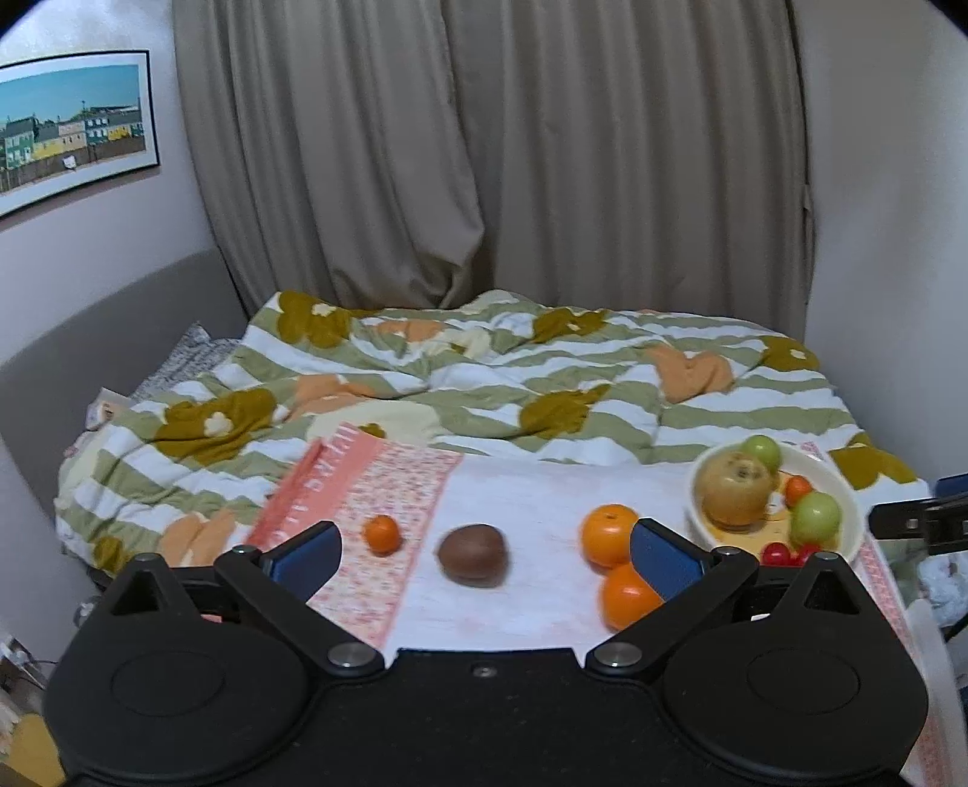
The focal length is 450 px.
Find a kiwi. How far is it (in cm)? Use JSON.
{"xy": [473, 554], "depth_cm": 37.5}
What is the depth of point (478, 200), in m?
1.312
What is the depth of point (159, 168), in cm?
113.5
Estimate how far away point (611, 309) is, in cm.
151.8
